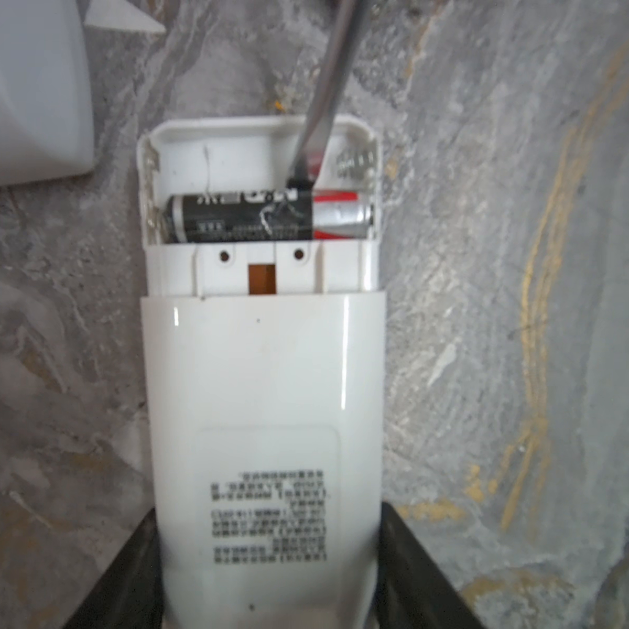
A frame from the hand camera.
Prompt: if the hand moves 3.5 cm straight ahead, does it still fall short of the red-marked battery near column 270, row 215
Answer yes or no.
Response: No.

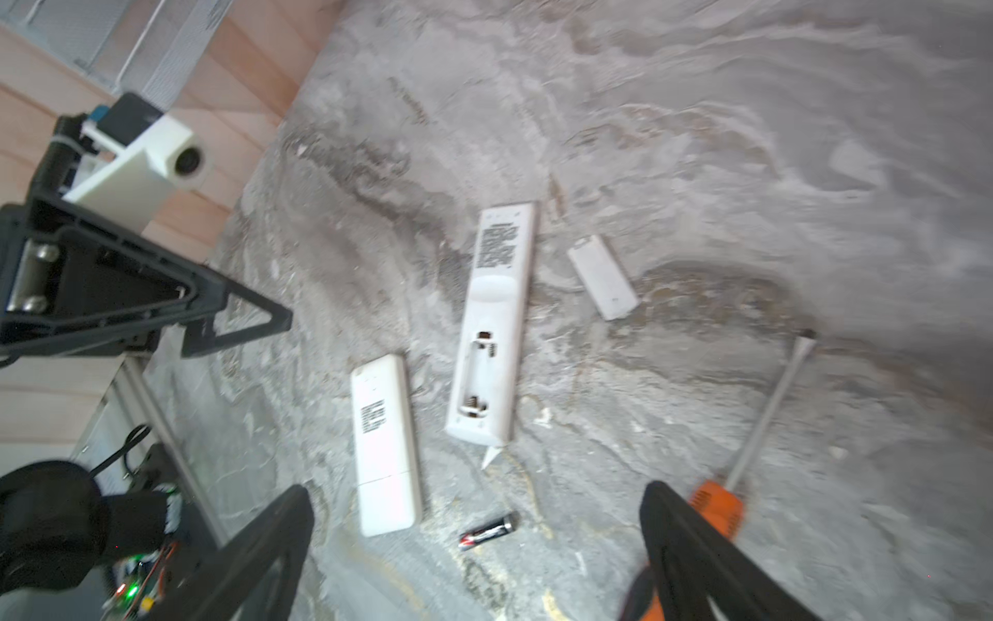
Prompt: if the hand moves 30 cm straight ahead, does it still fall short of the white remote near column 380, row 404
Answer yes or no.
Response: No.

